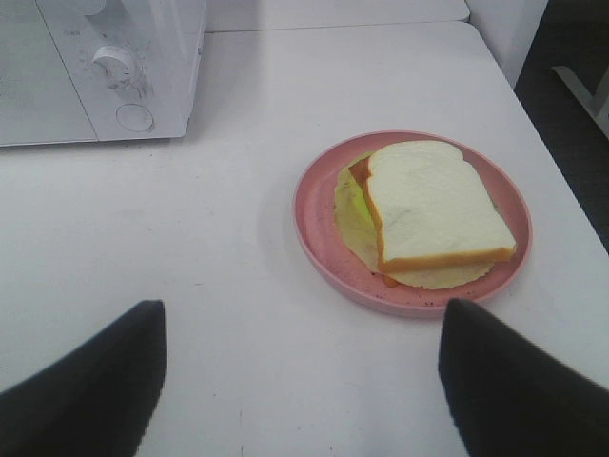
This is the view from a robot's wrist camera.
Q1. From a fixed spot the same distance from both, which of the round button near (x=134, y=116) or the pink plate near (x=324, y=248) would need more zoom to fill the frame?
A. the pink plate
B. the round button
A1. B. the round button

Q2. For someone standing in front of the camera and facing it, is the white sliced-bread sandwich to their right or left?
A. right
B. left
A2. B. left

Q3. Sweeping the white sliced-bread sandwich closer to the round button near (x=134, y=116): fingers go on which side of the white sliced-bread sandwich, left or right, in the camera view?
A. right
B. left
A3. A. right

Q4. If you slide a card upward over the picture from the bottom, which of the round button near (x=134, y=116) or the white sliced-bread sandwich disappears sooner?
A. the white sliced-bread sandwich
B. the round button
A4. A. the white sliced-bread sandwich

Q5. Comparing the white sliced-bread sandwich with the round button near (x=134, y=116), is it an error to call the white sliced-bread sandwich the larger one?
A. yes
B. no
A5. B. no

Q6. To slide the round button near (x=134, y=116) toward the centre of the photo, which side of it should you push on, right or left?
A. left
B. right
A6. A. left

